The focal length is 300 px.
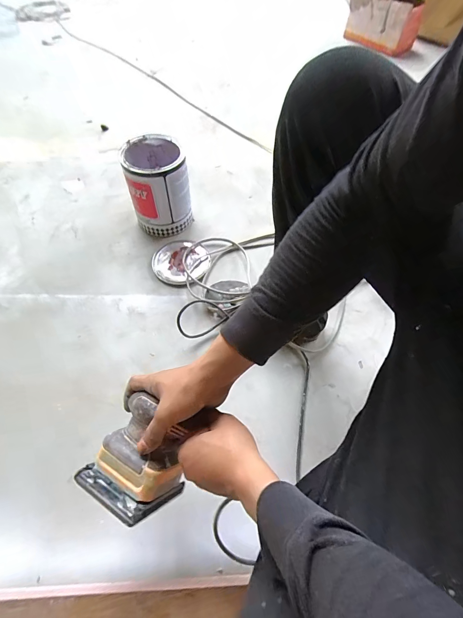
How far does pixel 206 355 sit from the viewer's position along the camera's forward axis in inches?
14.03

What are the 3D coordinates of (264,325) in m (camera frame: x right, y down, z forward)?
(0.038, 0.018, 0.339)

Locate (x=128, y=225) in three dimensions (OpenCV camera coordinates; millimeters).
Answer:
(-298, -240, 865)

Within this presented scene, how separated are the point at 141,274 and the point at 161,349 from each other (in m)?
0.224

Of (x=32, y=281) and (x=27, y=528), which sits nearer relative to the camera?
(x=27, y=528)

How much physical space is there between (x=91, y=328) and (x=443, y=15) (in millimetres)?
1962

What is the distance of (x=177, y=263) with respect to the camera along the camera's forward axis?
797 mm

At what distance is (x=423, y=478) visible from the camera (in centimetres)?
27.3

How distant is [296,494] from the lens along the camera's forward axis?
11.36 inches

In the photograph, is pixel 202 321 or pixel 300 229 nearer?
pixel 300 229

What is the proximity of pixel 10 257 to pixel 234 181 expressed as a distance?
690 millimetres

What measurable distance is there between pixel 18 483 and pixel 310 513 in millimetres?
522

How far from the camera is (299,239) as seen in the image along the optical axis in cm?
32.9

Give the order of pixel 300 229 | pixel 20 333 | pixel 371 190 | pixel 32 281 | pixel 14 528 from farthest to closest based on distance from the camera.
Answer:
pixel 32 281, pixel 20 333, pixel 14 528, pixel 300 229, pixel 371 190

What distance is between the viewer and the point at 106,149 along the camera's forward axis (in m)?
1.050

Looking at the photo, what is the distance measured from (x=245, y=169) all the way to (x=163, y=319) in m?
0.651

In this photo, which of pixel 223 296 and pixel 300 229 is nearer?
pixel 300 229

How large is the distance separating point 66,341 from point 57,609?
443mm

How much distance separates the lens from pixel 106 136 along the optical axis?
105.3cm

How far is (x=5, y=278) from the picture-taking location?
2.421 feet

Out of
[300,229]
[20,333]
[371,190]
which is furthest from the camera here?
[20,333]

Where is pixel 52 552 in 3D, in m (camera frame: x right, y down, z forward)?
(-0.283, 0.384, 0.473)

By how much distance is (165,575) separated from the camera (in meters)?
0.431
